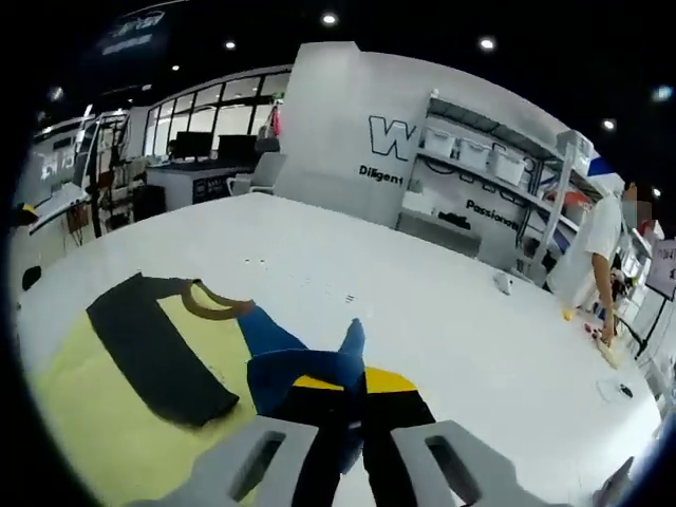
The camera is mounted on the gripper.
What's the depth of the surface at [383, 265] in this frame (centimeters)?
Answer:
58 centimeters
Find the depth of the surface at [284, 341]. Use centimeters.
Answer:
28 centimeters
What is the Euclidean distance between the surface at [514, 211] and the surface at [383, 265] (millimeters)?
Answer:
2530 millimeters
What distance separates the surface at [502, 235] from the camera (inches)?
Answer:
65 inches
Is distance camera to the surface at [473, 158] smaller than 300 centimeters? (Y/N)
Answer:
Y
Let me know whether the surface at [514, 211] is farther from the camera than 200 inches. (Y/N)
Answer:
N
